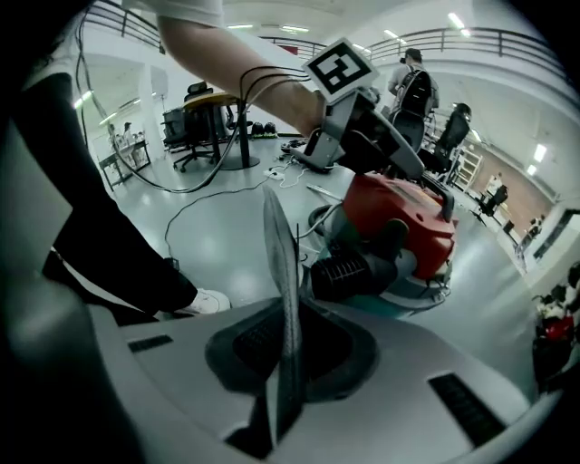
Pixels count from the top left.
Operator: what depth is pixel column 210, row 136 at
[A] 130 centimeters [B] 92 centimeters
Robot: A
Operator: what depth is pixel column 343, row 215 at
[A] 96 centimeters [B] 23 centimeters [C] 196 centimeters [D] 48 centimeters
Robot: B
Operator: what depth is pixel column 227, row 192 at
[A] 102 centimeters [B] 65 centimeters
Robot: A
Operator: what depth is pixel column 205, row 300 at
[A] 21 centimeters [B] 38 centimeters
Robot: B
Operator: what depth is pixel column 379, row 140 at
[A] 14 centimeters [B] 6 centimeters [C] 3 centimeters
Robot: A
Operator: what depth is pixel column 254, row 257 at
[A] 123 centimeters [B] 61 centimeters [C] 30 centimeters [D] 15 centimeters
Robot: B
Operator: Using depth, how far is pixel column 254, row 257 from pixel column 379, row 140?
[A] 60 centimeters [B] 129 centimeters [C] 598 centimeters [D] 278 centimeters
Robot: A
